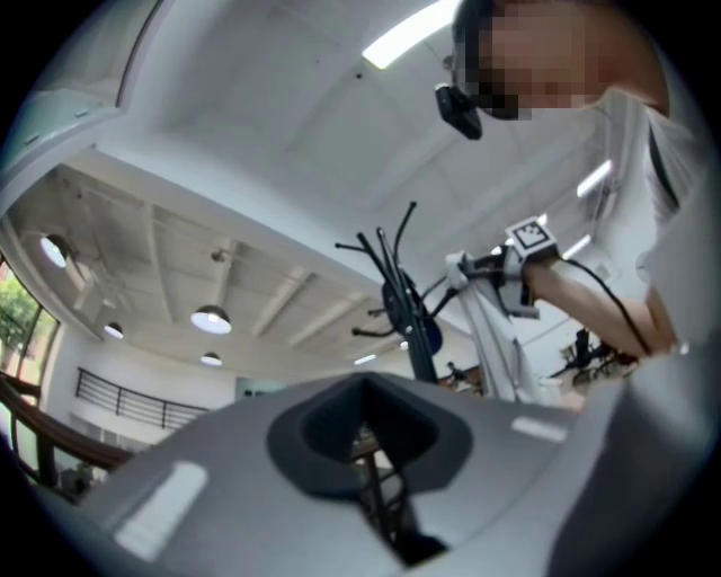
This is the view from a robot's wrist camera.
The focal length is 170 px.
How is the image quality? It is bright but slightly soft, with strong fisheye distortion and dark corners.
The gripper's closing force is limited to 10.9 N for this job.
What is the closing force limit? 10.9 N
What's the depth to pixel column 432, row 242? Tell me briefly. The camera is 327 cm from pixel column 432, row 242.
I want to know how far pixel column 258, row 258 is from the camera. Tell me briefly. About 283 cm from the camera.
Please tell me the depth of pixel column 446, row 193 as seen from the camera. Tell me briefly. I'd estimate 248 cm.
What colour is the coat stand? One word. Black
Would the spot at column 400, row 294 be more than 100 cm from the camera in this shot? no
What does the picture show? A fisheye view looking up in a bright indoor space, with a person wearing a head-mounted device and holding a gripper-like device near a dark coat stand.
